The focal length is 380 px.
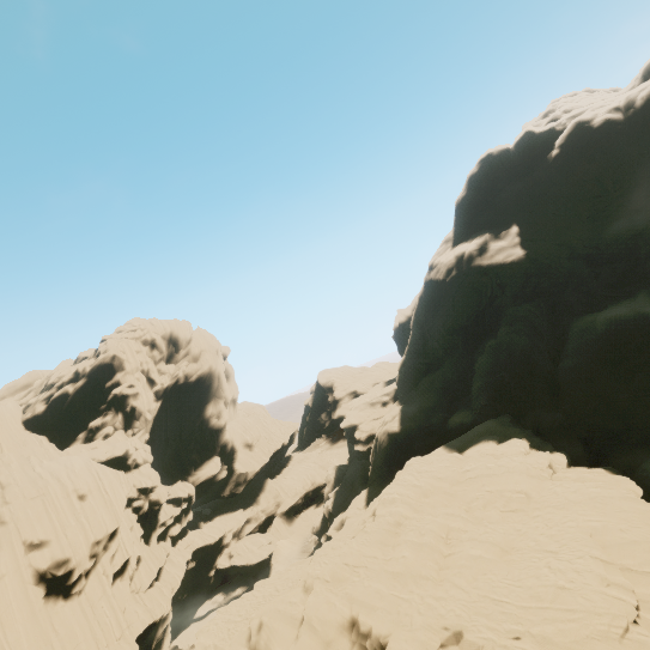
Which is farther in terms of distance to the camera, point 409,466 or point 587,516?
point 409,466

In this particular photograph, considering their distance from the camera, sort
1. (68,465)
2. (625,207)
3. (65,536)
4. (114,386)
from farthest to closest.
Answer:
1. (114,386)
2. (68,465)
3. (625,207)
4. (65,536)

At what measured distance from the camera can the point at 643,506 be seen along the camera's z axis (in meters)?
21.7

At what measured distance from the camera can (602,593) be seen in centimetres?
1826

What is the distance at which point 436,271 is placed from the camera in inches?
1987

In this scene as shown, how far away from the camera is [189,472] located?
68.7 meters

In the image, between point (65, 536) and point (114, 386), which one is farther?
point (114, 386)

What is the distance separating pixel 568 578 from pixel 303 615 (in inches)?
637

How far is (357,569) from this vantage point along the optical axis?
26.7 m

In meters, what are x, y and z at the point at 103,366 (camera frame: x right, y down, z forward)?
(-33.78, 6.34, 57.56)

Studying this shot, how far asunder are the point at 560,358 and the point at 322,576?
96.3 ft

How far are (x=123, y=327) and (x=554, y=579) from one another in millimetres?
67107

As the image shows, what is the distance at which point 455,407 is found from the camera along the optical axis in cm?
4488

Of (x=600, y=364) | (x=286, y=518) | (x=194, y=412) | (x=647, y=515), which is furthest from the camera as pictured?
(x=286, y=518)

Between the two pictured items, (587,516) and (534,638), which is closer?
(534,638)

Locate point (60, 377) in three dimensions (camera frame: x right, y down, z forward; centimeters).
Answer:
(-4098, 811, 5835)

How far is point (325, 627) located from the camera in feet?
78.2

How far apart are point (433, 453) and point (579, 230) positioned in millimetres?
28689

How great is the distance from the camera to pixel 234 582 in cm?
6221

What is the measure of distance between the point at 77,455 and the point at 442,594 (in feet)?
154

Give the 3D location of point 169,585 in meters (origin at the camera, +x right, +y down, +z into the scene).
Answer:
(-19.45, 32.44, 47.87)

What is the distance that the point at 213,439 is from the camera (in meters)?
74.0

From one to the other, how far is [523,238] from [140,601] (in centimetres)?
5875
